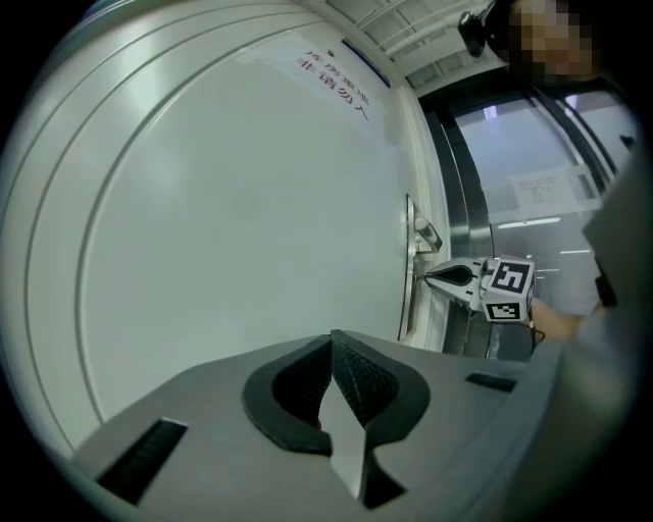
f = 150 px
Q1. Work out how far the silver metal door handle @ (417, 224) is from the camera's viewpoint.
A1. The silver metal door handle @ (417, 224) sits about 0.225 m away.

